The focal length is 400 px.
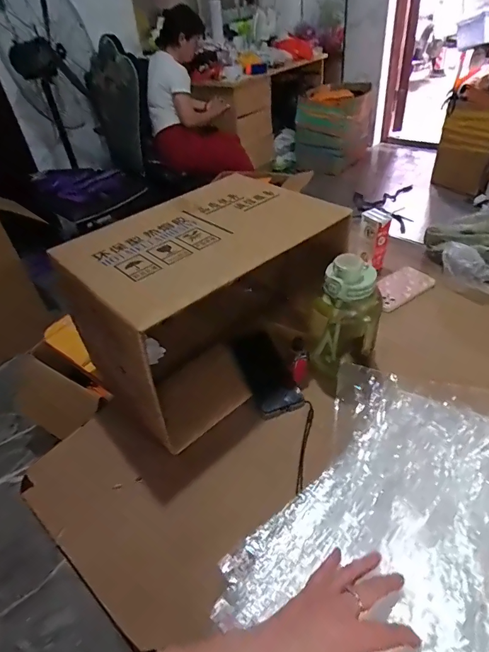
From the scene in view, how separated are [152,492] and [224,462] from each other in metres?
0.124

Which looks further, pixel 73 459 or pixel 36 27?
pixel 36 27

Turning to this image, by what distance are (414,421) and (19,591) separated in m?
1.197

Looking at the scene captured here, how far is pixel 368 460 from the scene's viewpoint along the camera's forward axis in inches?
20.20

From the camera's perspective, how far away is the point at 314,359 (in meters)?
0.703

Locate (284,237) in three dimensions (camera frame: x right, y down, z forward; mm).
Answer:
(60, -133, 596)

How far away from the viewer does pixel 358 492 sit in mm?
496

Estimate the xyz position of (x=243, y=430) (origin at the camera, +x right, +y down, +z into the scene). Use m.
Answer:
(-0.002, 0.176, 0.667)

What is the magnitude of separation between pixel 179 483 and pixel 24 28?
235.4cm

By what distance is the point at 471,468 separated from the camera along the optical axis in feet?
1.647

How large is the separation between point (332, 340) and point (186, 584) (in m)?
0.474

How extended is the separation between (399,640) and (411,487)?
16.9 centimetres

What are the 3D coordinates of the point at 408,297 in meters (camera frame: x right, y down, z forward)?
(0.355, -0.061, 0.861)

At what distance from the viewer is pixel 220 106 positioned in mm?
2598

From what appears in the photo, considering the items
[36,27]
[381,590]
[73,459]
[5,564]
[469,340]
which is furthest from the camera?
[36,27]

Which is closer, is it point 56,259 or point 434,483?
point 434,483

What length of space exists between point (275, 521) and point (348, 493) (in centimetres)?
9.9

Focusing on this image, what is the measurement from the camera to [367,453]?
51.9 centimetres

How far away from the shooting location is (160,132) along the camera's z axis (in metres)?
2.403

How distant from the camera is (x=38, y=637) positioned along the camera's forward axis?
1.020 meters

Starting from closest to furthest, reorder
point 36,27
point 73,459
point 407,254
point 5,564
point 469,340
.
point 73,459 → point 469,340 → point 407,254 → point 5,564 → point 36,27

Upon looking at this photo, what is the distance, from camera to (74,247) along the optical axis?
631 mm

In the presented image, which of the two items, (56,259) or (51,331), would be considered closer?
(56,259)
